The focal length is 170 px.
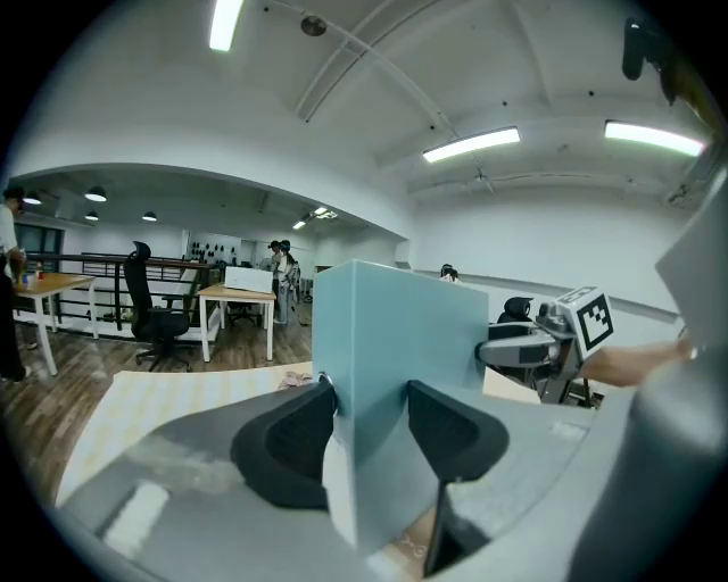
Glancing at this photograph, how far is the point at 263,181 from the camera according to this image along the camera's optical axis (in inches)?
68.74

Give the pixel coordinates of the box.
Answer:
(399, 335)

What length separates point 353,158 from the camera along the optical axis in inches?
95.51

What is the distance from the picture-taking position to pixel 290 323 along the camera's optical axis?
10.474ft

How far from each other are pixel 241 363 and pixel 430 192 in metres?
4.141

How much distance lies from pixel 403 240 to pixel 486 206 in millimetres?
1777

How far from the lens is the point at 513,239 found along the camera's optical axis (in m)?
2.172

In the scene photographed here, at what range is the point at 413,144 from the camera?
215.3cm

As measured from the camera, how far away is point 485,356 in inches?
6.46

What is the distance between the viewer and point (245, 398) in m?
0.321

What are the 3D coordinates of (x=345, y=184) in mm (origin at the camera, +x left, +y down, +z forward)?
(397, -1800, 2455)

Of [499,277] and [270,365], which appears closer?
[270,365]

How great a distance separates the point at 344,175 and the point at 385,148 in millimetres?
904

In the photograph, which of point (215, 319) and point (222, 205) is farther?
point (222, 205)

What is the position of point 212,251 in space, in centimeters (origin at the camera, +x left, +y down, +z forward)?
(531.2, -152.4, 450.2)

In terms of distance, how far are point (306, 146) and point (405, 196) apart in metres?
2.128

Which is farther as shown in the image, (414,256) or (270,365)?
(414,256)

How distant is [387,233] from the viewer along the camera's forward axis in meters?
3.352
